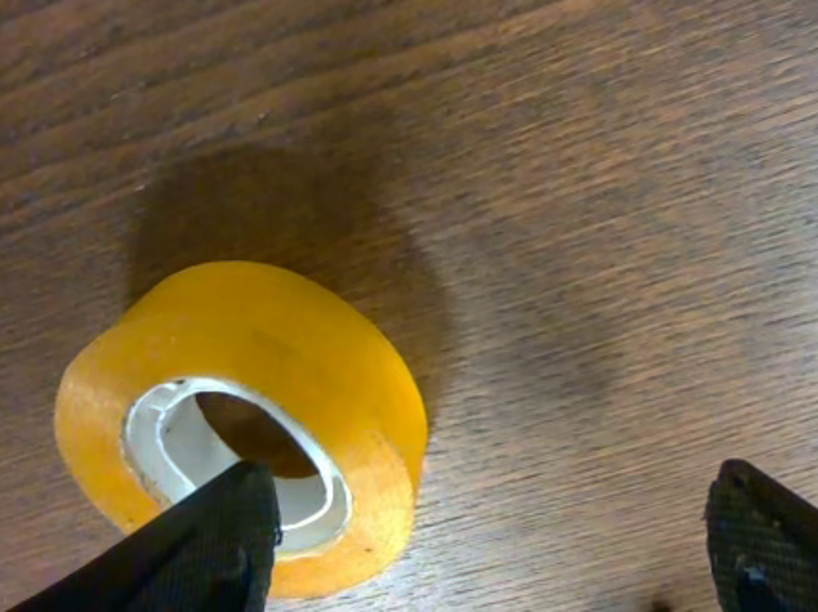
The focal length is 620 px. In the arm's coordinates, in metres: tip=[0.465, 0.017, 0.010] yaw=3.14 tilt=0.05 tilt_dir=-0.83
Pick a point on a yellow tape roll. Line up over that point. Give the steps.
Yellow tape roll: pixel (271, 356)
Where the gripper would land: (498, 413)
Gap right in the picture: about -0.032 m
Gap up in the picture: about 0.023 m
Picture right, in the arm's axes = (cos(yaw), sin(yaw)) = (cos(3.14), sin(3.14)) = (-1.000, 0.002)
Picture up, in the arm's axes = (-sin(yaw), cos(yaw)) = (-0.002, -1.000)
Move = gap right * picture right + gap up * picture up = -0.032 * (-1.000, 0.002) + 0.023 * (-0.002, -1.000) = (0.032, -0.023) m
New position = tip + move = (0.465, 0.017) + (0.032, -0.023) = (0.497, -0.006) m
Length of the move = sqrt(0.032^2 + (-0.023)^2) = 0.039 m
Already lined up (within 0.02 m)? 0.039 >= 0.02, so no
